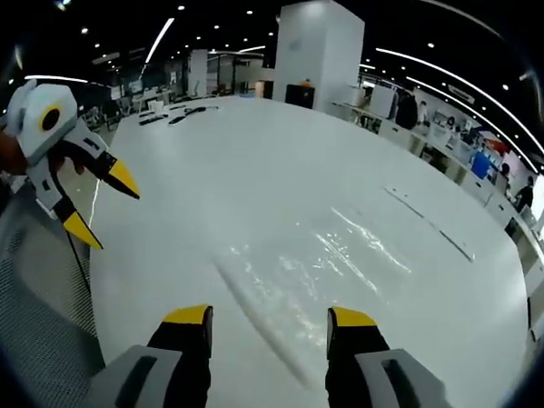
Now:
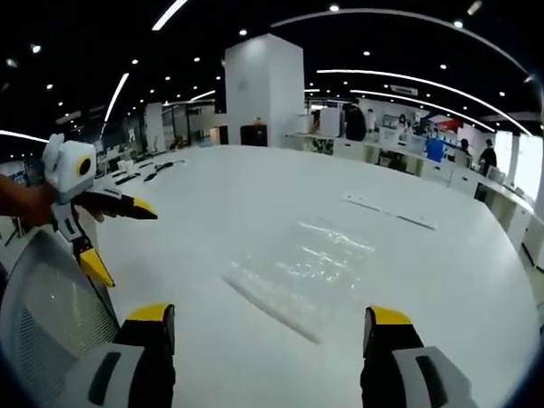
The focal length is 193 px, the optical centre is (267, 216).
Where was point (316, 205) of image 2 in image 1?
[355, 191]
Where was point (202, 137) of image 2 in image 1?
[246, 89]
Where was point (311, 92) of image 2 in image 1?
[366, 68]
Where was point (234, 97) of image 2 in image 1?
[285, 55]
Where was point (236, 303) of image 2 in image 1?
[223, 307]
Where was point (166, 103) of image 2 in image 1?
[213, 51]
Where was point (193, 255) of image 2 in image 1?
[191, 225]
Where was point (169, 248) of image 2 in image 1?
[167, 209]
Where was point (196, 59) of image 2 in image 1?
[249, 12]
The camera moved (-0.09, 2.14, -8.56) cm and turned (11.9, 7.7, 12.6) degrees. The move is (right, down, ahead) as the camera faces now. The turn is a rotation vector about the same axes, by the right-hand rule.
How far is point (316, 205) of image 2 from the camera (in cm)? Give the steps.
In image 1: (355, 191)
Lens distortion: too large to triangulate
Estimated depth ≈ 49.0 cm
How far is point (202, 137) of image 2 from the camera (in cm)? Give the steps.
In image 1: (246, 89)
Lens distortion: too large to triangulate
Estimated depth ≈ 523.0 cm
